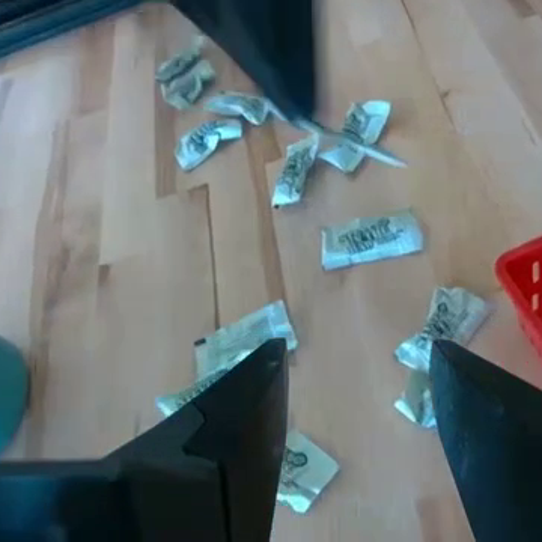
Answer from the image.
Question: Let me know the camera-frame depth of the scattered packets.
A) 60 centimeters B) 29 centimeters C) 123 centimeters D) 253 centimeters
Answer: B) 29 centimeters

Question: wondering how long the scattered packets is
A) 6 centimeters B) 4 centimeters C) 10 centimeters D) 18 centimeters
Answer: A) 6 centimeters

